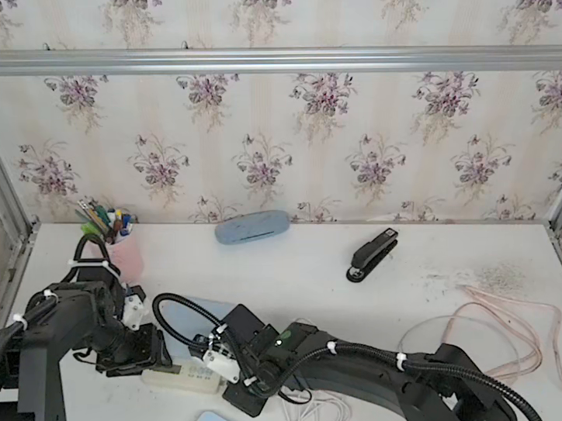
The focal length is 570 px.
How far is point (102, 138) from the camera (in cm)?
109.6
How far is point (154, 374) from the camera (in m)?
0.967
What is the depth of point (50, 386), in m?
0.535
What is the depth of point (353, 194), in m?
1.211
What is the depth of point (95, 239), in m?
1.041
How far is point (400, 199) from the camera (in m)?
1.225
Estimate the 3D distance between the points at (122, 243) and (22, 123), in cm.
30.0
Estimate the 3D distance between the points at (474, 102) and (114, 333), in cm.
76.8
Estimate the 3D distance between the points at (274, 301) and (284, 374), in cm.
46.1
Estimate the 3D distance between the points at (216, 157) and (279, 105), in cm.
17.0
